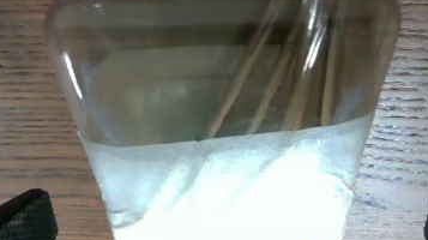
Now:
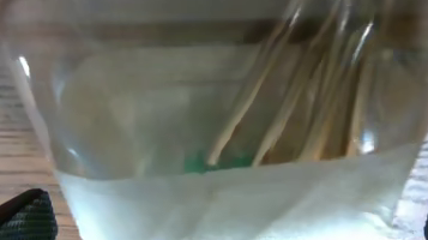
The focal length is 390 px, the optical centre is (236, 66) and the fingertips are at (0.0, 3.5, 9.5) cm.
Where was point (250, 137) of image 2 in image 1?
[238, 119]
